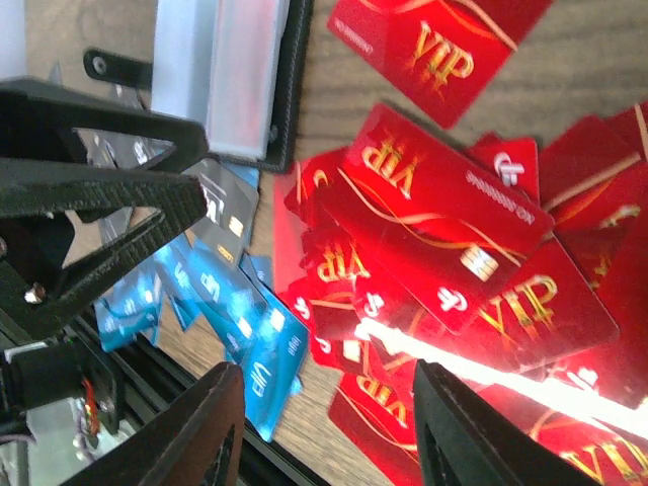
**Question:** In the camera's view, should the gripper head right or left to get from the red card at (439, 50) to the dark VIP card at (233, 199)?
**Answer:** left

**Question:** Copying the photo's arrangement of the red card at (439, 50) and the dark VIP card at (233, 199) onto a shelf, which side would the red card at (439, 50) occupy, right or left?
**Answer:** right

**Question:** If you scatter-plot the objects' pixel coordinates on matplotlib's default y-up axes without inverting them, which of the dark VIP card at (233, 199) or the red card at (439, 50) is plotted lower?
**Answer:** the red card

